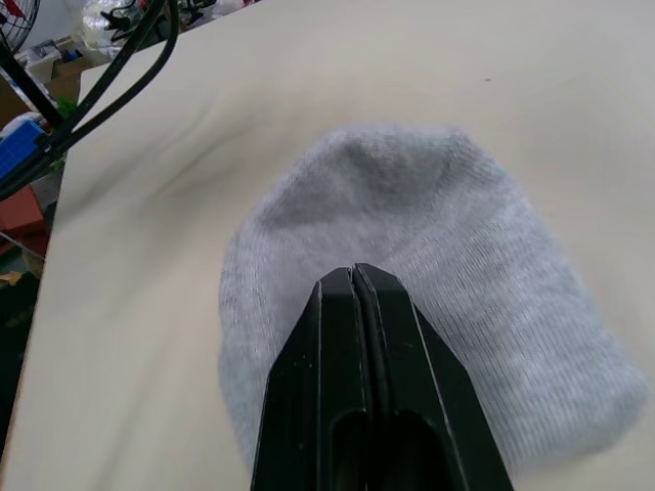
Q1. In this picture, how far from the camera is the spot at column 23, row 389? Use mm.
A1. ~170 mm

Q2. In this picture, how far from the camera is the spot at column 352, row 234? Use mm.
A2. ~113 mm

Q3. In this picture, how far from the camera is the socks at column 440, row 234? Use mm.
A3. ~103 mm

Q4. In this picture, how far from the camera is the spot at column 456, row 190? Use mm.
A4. ~107 mm

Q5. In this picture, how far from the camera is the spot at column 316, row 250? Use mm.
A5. ~111 mm

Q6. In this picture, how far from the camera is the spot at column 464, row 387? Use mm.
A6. ~61 mm

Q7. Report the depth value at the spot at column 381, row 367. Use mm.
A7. ~62 mm

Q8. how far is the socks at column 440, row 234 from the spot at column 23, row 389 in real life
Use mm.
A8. ~186 mm

